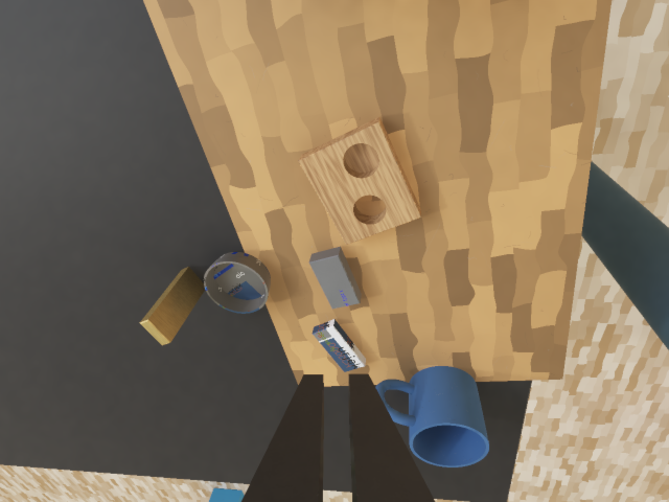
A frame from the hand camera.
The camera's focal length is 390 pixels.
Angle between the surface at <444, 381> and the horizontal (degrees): 89
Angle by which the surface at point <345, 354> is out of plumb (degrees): 89
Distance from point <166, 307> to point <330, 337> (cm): 15
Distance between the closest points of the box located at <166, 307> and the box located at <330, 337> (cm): 11
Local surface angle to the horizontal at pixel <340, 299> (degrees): 0
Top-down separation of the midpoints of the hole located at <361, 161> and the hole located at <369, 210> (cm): 4
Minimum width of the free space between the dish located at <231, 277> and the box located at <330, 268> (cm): 5
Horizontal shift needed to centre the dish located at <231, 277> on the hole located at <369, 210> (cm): 14
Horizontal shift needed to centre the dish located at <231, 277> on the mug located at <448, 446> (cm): 24
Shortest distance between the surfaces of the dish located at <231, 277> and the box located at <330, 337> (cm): 6
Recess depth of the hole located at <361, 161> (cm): 1
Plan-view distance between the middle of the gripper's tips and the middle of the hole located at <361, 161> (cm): 2
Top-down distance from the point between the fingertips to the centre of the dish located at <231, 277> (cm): 16
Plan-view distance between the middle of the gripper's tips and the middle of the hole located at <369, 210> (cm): 2
